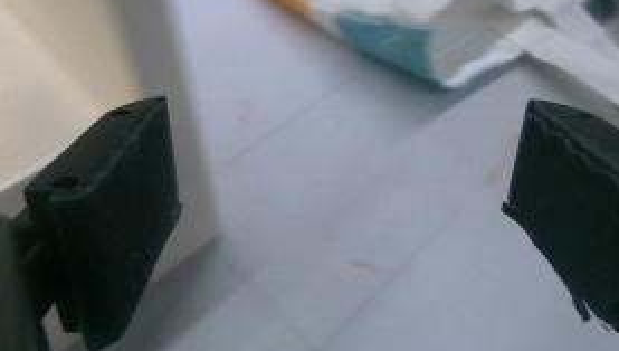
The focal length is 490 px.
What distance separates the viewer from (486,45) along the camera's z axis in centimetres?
27.5

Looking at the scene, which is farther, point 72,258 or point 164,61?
point 164,61

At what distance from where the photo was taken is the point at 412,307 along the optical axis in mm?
194

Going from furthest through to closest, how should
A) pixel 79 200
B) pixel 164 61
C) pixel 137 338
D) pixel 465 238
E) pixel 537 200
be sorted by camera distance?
pixel 465 238, pixel 137 338, pixel 164 61, pixel 537 200, pixel 79 200

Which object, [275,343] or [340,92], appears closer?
[275,343]

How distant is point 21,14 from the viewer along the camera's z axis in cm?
26.7

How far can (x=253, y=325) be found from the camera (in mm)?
188

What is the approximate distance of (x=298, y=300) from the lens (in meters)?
0.195

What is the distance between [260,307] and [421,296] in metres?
0.065

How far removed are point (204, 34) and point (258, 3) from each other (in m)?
0.044

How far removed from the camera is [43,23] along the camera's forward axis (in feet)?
0.783

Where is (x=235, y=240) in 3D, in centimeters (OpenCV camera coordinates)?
(-3.2, 2.8, 21.0)

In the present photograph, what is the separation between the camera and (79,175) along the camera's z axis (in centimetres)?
7.7

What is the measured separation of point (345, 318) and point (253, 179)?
0.077 m

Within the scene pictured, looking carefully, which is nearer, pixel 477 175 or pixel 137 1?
pixel 137 1

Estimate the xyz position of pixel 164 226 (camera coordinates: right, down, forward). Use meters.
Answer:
(-0.030, 0.011, 0.100)

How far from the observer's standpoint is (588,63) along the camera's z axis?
10.00 inches

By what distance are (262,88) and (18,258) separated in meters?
0.205

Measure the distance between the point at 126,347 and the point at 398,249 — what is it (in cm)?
11.6

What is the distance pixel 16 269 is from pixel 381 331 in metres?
0.148

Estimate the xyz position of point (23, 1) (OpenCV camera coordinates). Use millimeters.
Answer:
(-146, -89, 247)

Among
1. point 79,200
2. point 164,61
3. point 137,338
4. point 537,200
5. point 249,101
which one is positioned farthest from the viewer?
point 249,101

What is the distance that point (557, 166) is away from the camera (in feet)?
0.303
